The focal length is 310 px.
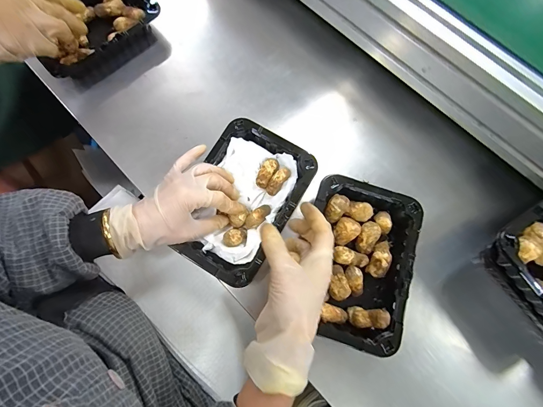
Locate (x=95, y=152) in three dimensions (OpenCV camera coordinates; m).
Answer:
(-0.390, -0.114, 0.655)

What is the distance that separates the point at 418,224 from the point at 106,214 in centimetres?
36.4

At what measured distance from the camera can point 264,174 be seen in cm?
39.5

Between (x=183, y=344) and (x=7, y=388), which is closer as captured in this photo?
(x=7, y=388)

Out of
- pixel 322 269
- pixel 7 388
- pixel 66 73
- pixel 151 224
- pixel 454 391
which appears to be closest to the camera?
pixel 7 388

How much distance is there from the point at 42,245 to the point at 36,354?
0.14 meters

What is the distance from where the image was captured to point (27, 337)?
0.21 metres

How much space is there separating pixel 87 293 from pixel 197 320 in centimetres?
13.8

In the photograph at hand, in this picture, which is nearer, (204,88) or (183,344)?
(183,344)

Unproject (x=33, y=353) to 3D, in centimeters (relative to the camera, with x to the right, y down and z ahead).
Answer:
(-16.8, 10.5, 20.4)

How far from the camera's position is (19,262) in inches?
11.26

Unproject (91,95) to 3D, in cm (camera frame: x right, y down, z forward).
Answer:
(-27.2, -16.3, 44.5)

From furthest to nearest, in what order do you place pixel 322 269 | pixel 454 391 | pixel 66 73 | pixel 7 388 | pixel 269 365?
pixel 66 73
pixel 454 391
pixel 322 269
pixel 269 365
pixel 7 388

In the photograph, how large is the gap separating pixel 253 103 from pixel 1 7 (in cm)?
31.5

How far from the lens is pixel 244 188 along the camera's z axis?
1.316 ft

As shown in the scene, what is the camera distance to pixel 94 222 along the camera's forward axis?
12.63 inches

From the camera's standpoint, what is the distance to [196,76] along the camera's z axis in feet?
1.53

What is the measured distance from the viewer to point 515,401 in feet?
1.25

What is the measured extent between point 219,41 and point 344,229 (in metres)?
0.37

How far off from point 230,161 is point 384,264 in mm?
226

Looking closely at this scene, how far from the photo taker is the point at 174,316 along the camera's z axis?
1.313 ft

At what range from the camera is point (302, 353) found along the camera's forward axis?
26.1 cm

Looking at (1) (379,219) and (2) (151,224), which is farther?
(1) (379,219)
